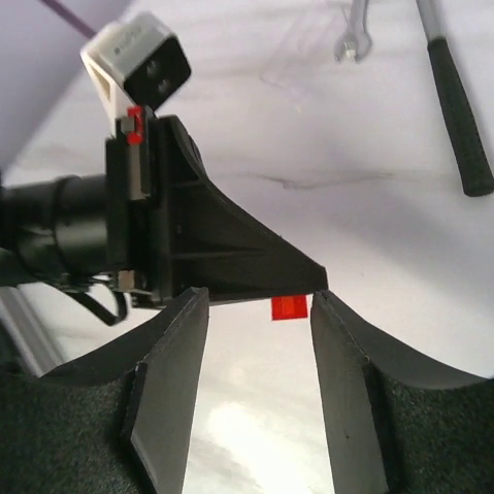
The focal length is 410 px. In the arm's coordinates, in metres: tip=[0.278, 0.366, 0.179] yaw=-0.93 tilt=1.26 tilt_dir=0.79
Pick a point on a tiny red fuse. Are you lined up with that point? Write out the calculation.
Tiny red fuse: pixel (286, 307)
Going straight down, the gripper lands at: (355, 346)
Error right in the picture: about -0.011 m
Error up in the picture: about 0.009 m
Picture right, in the arm's axes = (cos(yaw), sin(yaw)) = (cos(-0.93), sin(-0.93)) = (0.598, -0.802)
Picture up, in the arm's axes = (-sin(yaw), cos(yaw)) = (0.802, 0.598)
Move = error right * picture right + error up * picture up = -0.011 * (0.598, -0.802) + 0.009 * (0.802, 0.598) = (0.001, 0.014) m
New position = tip + move = (0.278, 0.366) + (0.001, 0.014) = (0.279, 0.380) m
Length of the move = sqrt(0.001^2 + 0.014^2) = 0.014 m
Lined up (within 0.02 m)? 0.014 < 0.02, so yes
